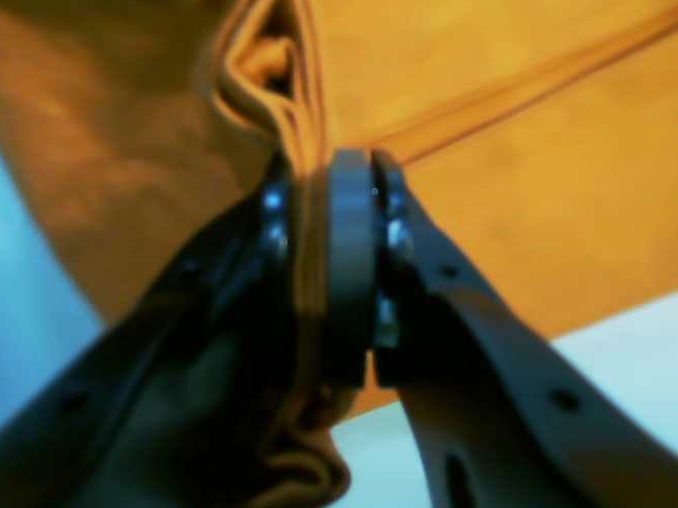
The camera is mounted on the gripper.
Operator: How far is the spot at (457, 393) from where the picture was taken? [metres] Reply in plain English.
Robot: It's 0.077 m away.
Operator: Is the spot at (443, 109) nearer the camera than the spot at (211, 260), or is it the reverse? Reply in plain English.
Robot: I'd say the spot at (211, 260).
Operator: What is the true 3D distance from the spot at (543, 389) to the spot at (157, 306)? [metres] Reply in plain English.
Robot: roughly 0.051 m
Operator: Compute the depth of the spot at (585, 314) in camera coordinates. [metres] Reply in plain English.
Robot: That's 0.195 m.
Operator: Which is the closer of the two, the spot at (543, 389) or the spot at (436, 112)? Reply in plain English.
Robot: The closer one is the spot at (543, 389).
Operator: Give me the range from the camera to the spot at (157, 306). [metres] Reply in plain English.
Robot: The camera is 0.078 m from the spot at (157, 306).
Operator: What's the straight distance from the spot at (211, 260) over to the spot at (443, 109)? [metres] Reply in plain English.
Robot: approx 0.121 m
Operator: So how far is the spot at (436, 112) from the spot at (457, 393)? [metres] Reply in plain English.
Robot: I get 0.128 m.
